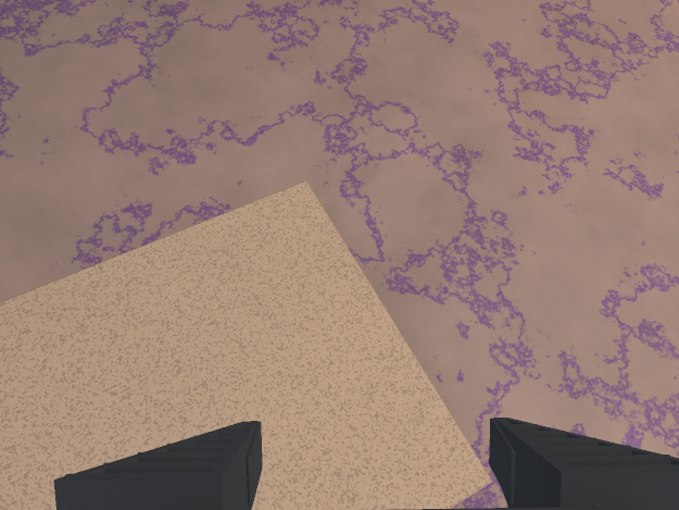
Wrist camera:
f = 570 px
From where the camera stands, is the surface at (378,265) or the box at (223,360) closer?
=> The box at (223,360).
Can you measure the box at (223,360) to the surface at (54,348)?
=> About 0.078 meters.
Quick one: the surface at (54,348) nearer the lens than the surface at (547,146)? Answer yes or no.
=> Yes.
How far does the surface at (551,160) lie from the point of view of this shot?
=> About 0.413 meters.
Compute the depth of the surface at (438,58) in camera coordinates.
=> About 0.448 meters.
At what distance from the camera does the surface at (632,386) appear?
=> About 0.340 meters.
